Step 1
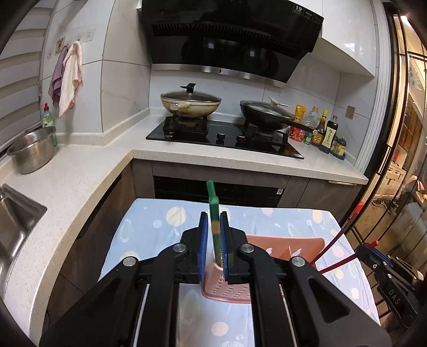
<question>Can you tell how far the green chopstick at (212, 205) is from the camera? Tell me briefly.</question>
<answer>Roughly 12.3cm from the viewpoint.</answer>
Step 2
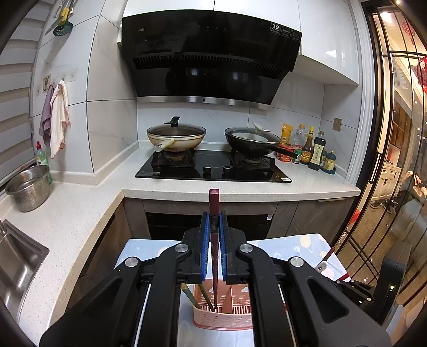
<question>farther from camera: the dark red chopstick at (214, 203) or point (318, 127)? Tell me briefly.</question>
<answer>The more distant is point (318, 127).</answer>
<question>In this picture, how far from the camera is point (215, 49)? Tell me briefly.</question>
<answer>About 61.1cm.</answer>
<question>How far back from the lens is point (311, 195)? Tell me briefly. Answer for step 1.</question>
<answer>Roughly 74.4cm.</answer>
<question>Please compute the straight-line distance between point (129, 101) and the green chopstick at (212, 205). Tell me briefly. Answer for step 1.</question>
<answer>~85.1cm</answer>
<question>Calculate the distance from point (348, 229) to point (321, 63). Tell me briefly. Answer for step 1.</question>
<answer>Straight line: 126.4cm.</answer>
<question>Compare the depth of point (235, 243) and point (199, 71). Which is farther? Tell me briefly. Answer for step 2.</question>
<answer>Point (199, 71) is more distant.</answer>
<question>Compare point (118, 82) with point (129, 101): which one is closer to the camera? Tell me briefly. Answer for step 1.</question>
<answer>Point (118, 82) sits closer.</answer>
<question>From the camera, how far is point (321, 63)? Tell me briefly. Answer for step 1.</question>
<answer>I'd say 84.9cm.</answer>
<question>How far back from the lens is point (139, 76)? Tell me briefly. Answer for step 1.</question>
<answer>It's 76.5cm away.</answer>
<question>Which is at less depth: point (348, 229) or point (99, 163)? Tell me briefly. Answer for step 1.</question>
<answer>point (99, 163)</answer>
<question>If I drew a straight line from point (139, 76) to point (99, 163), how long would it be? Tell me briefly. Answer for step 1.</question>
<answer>Approximately 61.4cm.</answer>
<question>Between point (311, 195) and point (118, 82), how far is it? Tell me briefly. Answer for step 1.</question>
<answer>Around 108.8cm, point to point.</answer>
